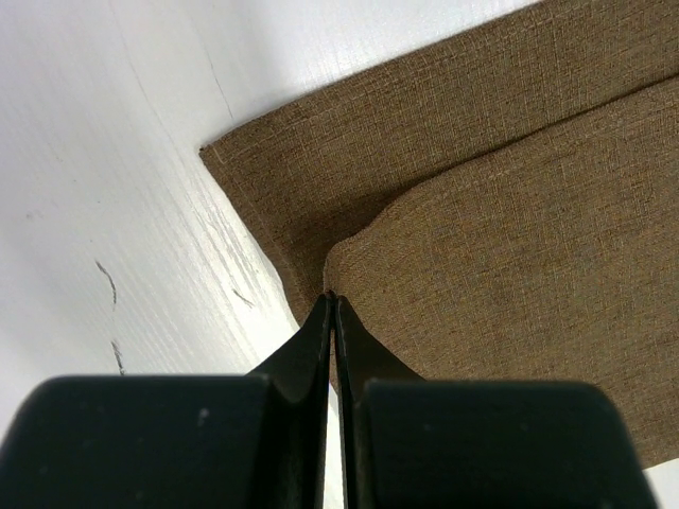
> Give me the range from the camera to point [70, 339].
It's roughly 6.9 in from the lens.
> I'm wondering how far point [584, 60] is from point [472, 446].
They're about 6.6 in apart.
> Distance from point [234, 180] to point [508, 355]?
About 5.6 in apart.
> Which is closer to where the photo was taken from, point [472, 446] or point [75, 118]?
Pretty sure it's point [472, 446].
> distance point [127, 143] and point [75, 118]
Roughly 0.7 in in a straight line.
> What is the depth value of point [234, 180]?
Roughly 6.1 in from the viewpoint.
